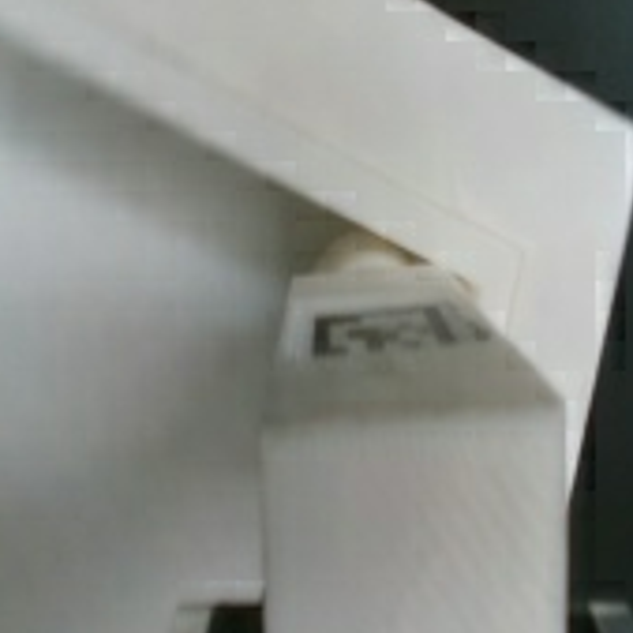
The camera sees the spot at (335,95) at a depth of 11.7 cm.
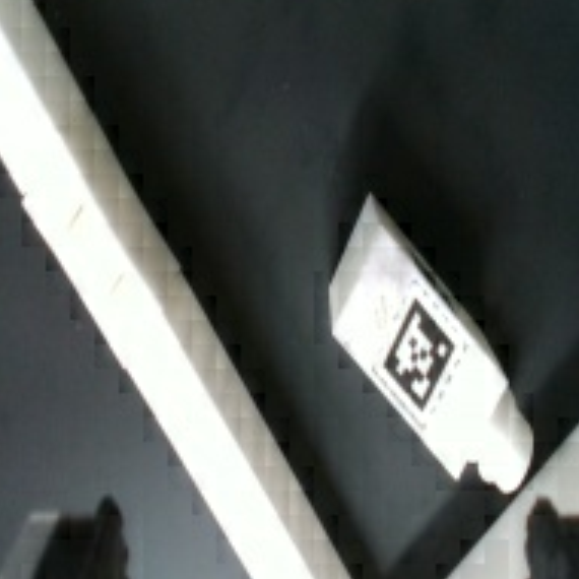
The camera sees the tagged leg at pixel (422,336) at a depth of 18.8 cm.
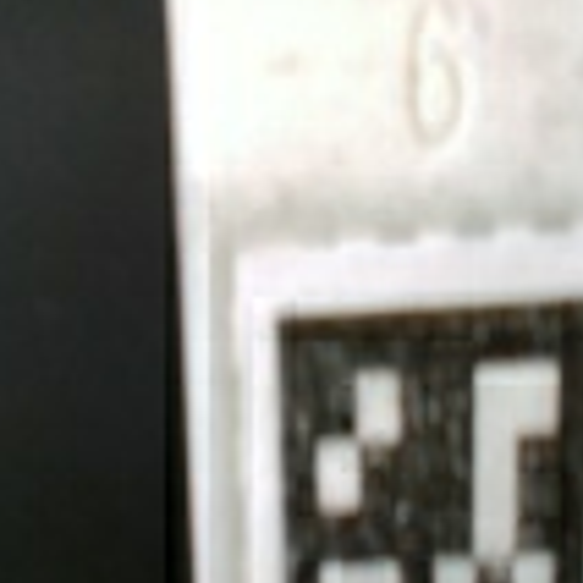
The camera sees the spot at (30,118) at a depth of 8.4 cm.
